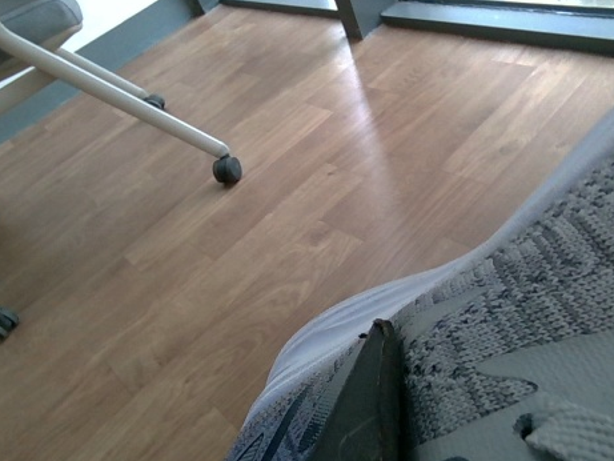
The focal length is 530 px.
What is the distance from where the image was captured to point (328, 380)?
0.118 m

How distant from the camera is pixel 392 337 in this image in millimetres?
90

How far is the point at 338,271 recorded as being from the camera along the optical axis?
821 millimetres

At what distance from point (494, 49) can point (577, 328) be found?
1196mm

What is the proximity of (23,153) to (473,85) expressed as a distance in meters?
1.287

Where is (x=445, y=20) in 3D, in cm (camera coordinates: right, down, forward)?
(32.5, -49.3, 121.6)

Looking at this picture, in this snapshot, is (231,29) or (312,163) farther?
(231,29)

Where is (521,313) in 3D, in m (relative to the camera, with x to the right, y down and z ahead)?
(0.034, 0.013, 0.081)

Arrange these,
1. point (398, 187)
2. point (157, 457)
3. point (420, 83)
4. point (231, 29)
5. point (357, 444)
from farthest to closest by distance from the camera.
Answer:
point (231, 29)
point (420, 83)
point (398, 187)
point (157, 457)
point (357, 444)

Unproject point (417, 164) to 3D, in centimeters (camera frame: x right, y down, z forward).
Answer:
(19.8, -11.8, 93.5)

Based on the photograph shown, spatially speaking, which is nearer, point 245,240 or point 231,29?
point 245,240

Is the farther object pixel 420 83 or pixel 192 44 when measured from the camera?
pixel 192 44

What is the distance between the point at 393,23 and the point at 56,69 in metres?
0.837

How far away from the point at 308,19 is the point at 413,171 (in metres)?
0.914

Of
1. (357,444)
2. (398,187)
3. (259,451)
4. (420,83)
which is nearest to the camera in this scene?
(357,444)

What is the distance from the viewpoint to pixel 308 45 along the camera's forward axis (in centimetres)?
148.8

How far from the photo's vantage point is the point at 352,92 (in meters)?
1.206

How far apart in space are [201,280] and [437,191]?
427 millimetres

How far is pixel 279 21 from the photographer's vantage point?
169.8cm

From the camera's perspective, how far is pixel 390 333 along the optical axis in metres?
0.091

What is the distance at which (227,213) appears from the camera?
1044 mm

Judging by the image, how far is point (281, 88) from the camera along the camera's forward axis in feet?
4.417

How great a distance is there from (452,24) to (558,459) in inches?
50.88
